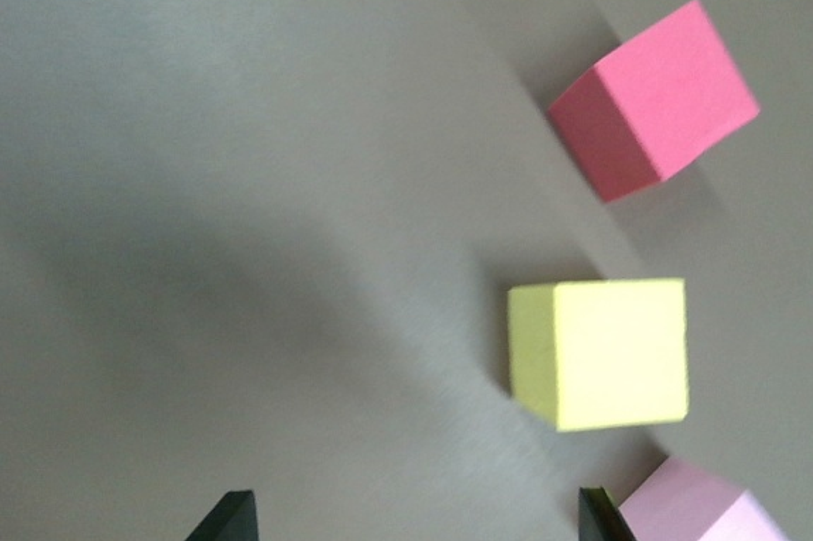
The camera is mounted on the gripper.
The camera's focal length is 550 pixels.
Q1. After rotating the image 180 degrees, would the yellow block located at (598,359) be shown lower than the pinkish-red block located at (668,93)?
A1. no

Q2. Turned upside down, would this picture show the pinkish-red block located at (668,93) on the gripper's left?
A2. yes

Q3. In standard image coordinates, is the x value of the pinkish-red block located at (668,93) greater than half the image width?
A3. yes

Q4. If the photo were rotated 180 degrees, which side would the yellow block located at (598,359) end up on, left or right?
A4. left

